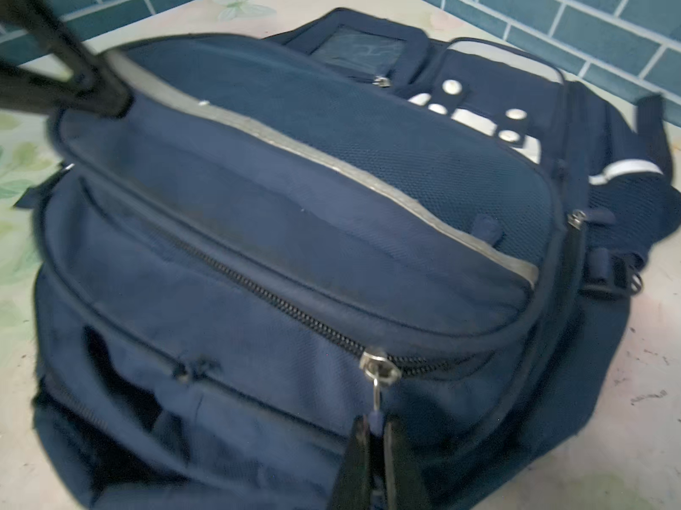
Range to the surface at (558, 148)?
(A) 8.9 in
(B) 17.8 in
(A) 8.9 in
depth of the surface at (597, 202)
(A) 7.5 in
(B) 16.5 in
(A) 7.5 in
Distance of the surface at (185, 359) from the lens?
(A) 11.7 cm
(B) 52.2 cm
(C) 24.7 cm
(A) 11.7 cm
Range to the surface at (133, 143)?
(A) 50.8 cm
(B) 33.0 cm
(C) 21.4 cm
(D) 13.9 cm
(D) 13.9 cm
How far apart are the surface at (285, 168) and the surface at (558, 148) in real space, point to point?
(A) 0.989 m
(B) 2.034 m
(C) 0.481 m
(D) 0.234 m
(D) 0.234 m
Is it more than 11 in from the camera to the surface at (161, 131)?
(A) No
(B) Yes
(A) No
